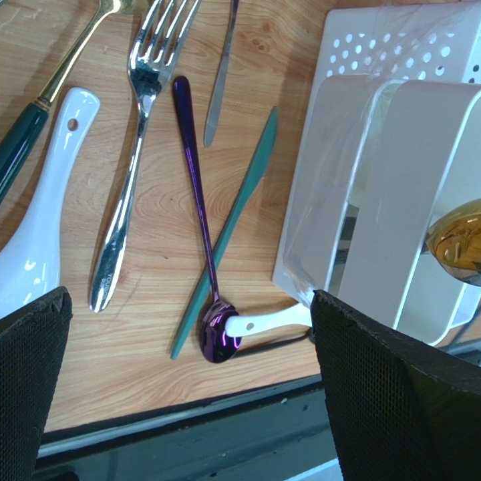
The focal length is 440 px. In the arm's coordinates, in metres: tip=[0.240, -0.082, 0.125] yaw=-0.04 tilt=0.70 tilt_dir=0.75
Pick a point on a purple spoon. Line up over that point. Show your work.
Purple spoon: pixel (220, 346)
Where the gripper would land: (82, 205)
Gap right in the picture: about 0.095 m
Gap up in the picture: about -0.126 m
Picture right, in the arm's axes = (cos(yaw), sin(yaw)) = (cos(-0.04), sin(-0.04)) = (0.999, -0.040)
Picture up, in the arm's axes = (-sin(yaw), cos(yaw)) = (0.040, 0.999)
Move = gap right * picture right + gap up * picture up = 0.095 * (0.999, -0.040) + (-0.126) * (0.040, 0.999) = (0.090, -0.130) m
Goal = tip + move = (0.240, -0.082) + (0.090, -0.130) = (0.330, -0.212) m
Distance to move = sqrt(0.090^2 + (-0.130)^2) = 0.158 m
Lined up before moving (within 0.02 m)? 0.158 >= 0.02, so no
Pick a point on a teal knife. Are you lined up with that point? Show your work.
Teal knife: pixel (258, 166)
Where the gripper would land: (82, 205)
Gap right in the picture: about 0.123 m
Gap up in the picture: about 0.010 m
Picture right, in the arm's axes = (cos(yaw), sin(yaw)) = (cos(-0.04), sin(-0.04)) = (0.999, -0.040)
Picture up, in the arm's axes = (-sin(yaw), cos(yaw)) = (0.040, 0.999)
Move = gap right * picture right + gap up * picture up = 0.123 * (0.999, -0.040) + 0.010 * (0.040, 0.999) = (0.123, 0.005) m
Goal = tip + move = (0.240, -0.082) + (0.123, 0.005) = (0.363, -0.077) m
Distance to move = sqrt(0.123^2 + 0.005^2) = 0.123 m
Lined up (within 0.02 m)? 0.123 >= 0.02, so no
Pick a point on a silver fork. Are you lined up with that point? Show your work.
Silver fork: pixel (151, 64)
Where the gripper would land: (82, 205)
Gap right in the picture: about 0.043 m
Gap up in the picture: about 0.074 m
Picture right, in the arm's axes = (cos(yaw), sin(yaw)) = (cos(-0.04), sin(-0.04)) = (0.999, -0.040)
Picture up, in the arm's axes = (-sin(yaw), cos(yaw)) = (0.040, 0.999)
Move = gap right * picture right + gap up * picture up = 0.043 * (0.999, -0.040) + 0.074 * (0.040, 0.999) = (0.046, 0.072) m
Goal = tip + move = (0.240, -0.082) + (0.046, 0.072) = (0.286, -0.010) m
Distance to move = sqrt(0.046^2 + 0.072^2) = 0.085 m
Lined up (within 0.02 m)? 0.085 >= 0.02, so no
